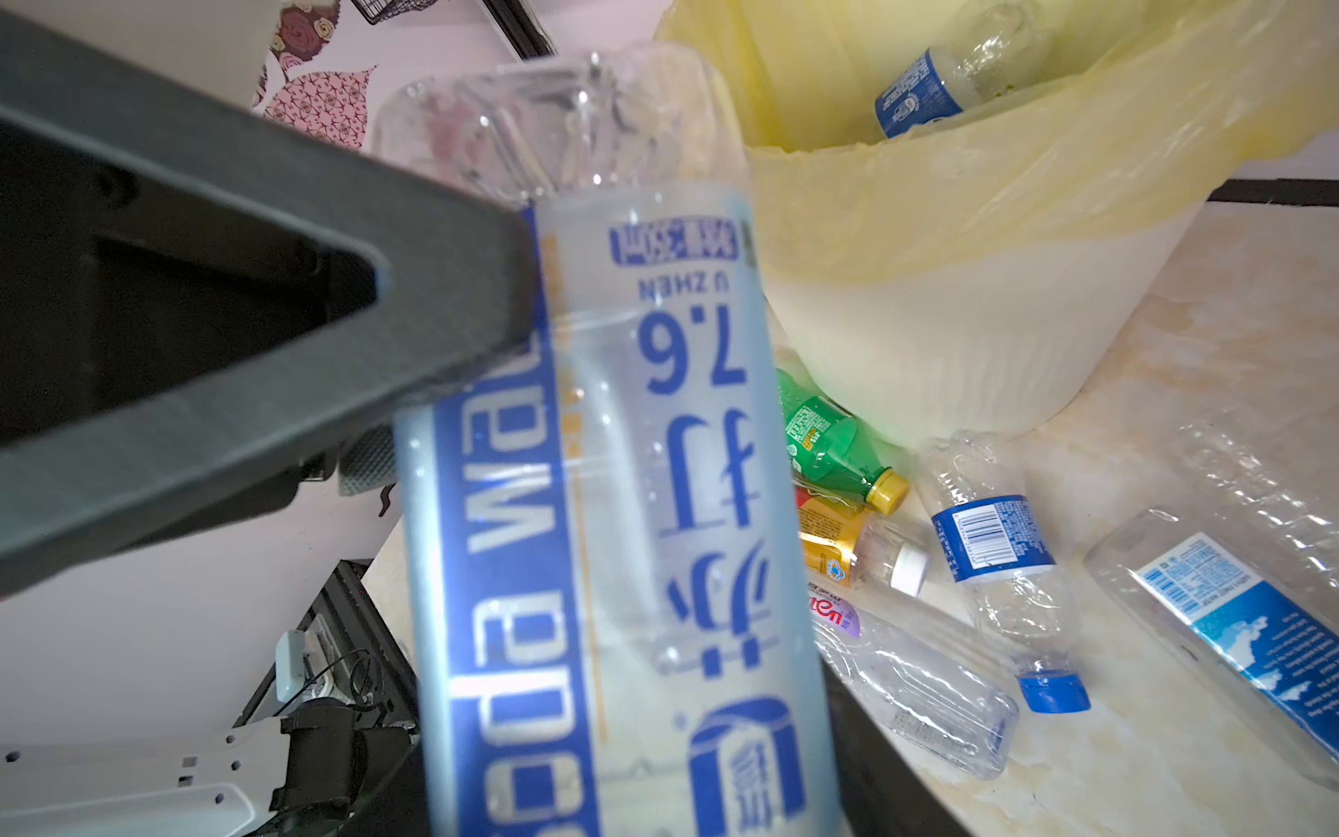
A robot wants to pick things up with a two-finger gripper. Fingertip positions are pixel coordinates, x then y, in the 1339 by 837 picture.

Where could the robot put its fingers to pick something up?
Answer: [[958, 784], [975, 659]]

